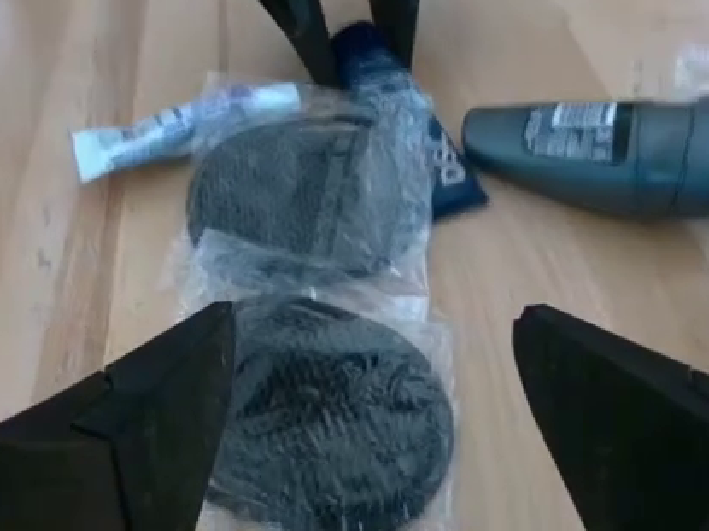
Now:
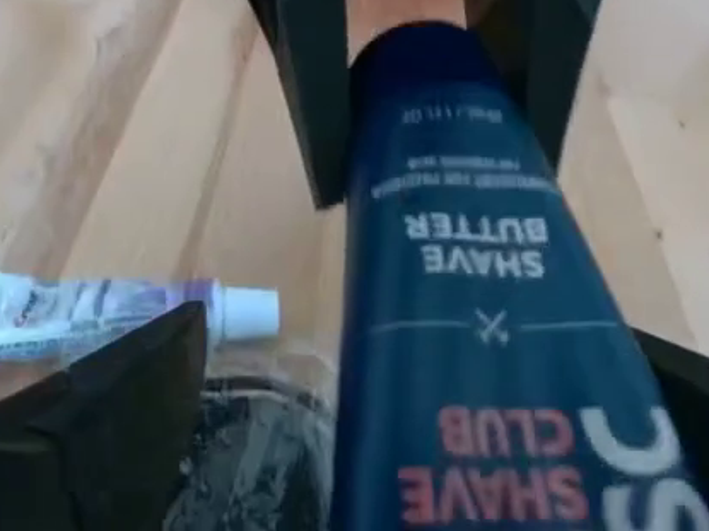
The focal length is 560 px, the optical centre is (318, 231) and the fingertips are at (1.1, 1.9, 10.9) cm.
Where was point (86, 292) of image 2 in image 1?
[163, 116]
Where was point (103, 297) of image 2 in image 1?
[179, 112]
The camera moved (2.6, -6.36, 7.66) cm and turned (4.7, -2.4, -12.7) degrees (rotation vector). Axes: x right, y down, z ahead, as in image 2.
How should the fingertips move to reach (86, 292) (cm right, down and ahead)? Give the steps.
Same point in image 1: (163, 116)
Lens distortion: small
With the camera's turn undone = (163, 116) rotated by (-4.7, 2.4, 12.7) degrees = (213, 136)
Parallax in y = 136 - 292 = -156 px
Pixels from centre = 136 - 231 = -95 px
Depth = (focal length * move down - pixels from centre * move ahead) / parallax = (560 * (-6.36) - (-95) * 7.66) / (-156) = (-3561.6 - (-727.7)) / (-156) = -2833.9 / (-156) = 18.2 cm
Right of the camera = (x - centre x) * depth / focal length = (86 - 318) * 18.2 / 560 = -7.5 cm
Down from the camera = (y - centre y) * depth / focal length = (292 - 231) * 18.2 / 560 = 2.0 cm
From the fingertips = (right, down, depth) - fingertips = (-7.5, 2.0, 18.2) - (1.1, 1.9, 10.9) = (-8.6, 0.1, 7.3) cm
Would closing now pinch that exact spot? no
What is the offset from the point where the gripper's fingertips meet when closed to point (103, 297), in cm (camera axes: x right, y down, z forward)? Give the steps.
Same point in image 1: (179, 112)
Lens distortion: small
With the camera's turn undone = (179, 112) rotated by (-4.7, 2.4, 12.7) degrees = (229, 135)
Parallax in y = 135 - 297 = -162 px
Pixels from centre = 135 - 231 = -96 px
Depth = (focal length * move down - pixels from centre * move ahead) / parallax = (560 * (-6.36) - (-96) * 7.66) / (-162) = (-3561.6 - (-735.36)) / (-162) = -2826.24 / (-162) = 17.4 cm
Right of the camera = (x - centre x) * depth / focal length = (103 - 318) * 17.4 / 560 = -6.7 cm
Down from the camera = (y - centre y) * depth / focal length = (297 - 231) * 17.4 / 560 = 2.1 cm
From the fingertips = (right, down, depth) - fingertips = (-6.7, 2.1, 17.4) - (1.1, 1.9, 10.9) = (-7.8, 0.2, 6.5) cm
Would closing now pinch that exact spot? no
